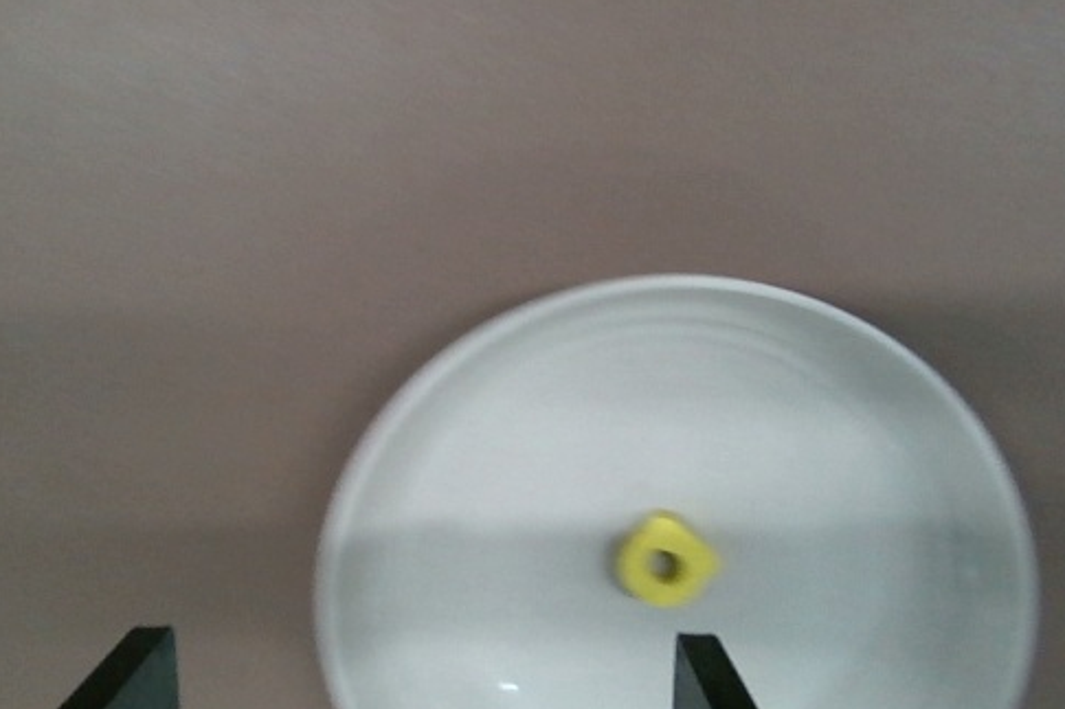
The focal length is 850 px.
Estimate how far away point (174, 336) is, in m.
0.26
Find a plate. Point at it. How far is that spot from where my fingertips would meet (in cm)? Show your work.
Where the fingertips would meet: pixel (432, 655), depth: about 16.4 cm
Plate: pixel (506, 477), depth: about 25.6 cm
Ahead = object depth - fingertip depth = 25.6 - 16.4 = 9.2 cm
Right of the fingertips: about 1.6 cm
Down from the fingertips: about -2.0 cm
Straight-line distance = sqrt(ahead^2 + right^2 + down^2) = sqrt(9.2^2 + 1.6^2 + (-2.0)^2) = 9.5 cm
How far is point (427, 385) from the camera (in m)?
0.23
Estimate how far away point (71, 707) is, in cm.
12.1
